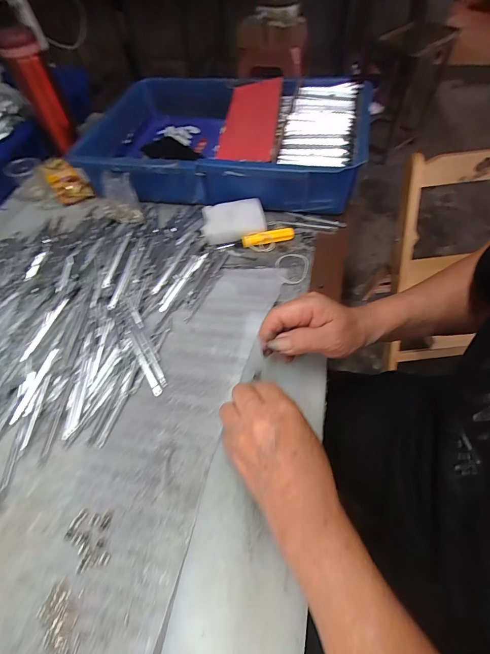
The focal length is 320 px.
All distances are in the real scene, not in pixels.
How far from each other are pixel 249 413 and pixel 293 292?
7.72 inches

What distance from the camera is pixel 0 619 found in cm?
23.8

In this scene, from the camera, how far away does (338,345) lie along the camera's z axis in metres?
0.278

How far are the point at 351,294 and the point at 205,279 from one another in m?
0.871

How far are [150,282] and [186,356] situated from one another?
109 millimetres

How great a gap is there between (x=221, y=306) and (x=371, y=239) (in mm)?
1055

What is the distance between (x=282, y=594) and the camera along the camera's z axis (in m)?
0.232

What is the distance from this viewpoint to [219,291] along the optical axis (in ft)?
1.309

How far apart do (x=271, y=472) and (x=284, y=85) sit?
0.571 meters

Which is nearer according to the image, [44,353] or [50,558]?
[50,558]

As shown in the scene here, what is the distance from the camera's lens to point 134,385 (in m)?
0.334

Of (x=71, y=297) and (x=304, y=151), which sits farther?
(x=304, y=151)

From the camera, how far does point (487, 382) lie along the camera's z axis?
0.213m

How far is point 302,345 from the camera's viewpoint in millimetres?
279

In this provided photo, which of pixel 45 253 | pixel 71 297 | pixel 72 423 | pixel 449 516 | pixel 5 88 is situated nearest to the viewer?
pixel 449 516

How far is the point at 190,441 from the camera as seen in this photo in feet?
0.989

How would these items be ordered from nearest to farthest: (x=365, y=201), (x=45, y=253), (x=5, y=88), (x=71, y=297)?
(x=71, y=297) → (x=45, y=253) → (x=5, y=88) → (x=365, y=201)

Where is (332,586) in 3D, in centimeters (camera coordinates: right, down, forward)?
(5.1, 15.2, 19.0)

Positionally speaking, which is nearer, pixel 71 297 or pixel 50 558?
pixel 50 558

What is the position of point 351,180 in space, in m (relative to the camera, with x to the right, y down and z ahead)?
(0.136, -0.188, 0.414)

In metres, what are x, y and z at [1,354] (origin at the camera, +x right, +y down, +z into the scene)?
(-0.247, 0.028, 0.328)

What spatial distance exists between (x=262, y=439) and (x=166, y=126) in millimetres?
612

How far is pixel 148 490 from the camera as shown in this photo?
0.280 metres
